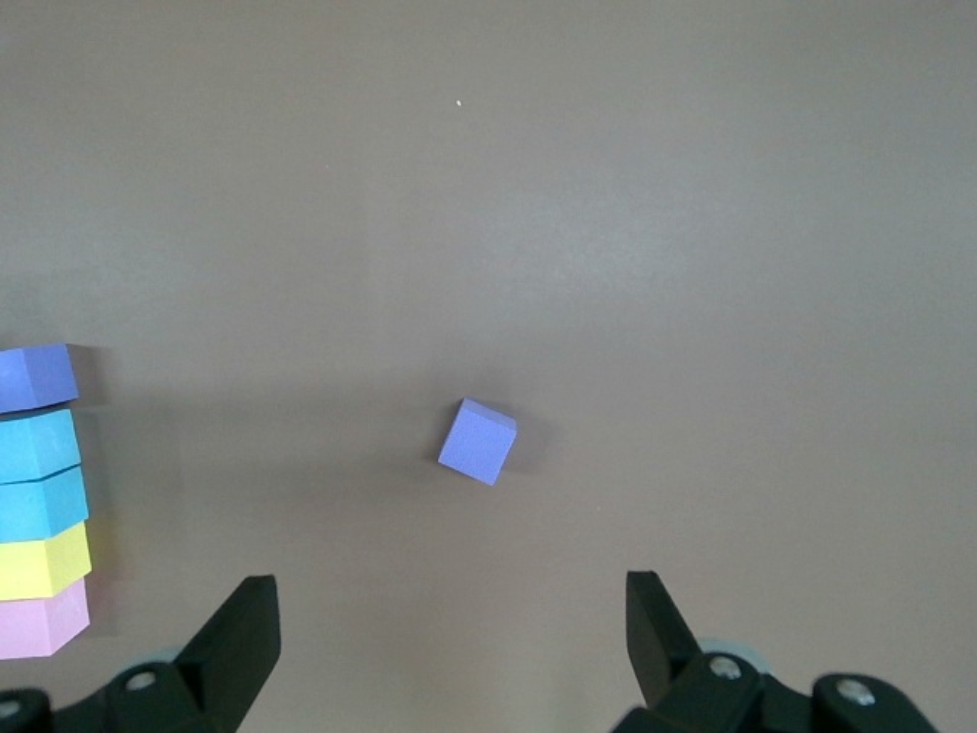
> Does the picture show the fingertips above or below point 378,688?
above
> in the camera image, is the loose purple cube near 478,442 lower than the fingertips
no
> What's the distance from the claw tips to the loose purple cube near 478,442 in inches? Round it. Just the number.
16
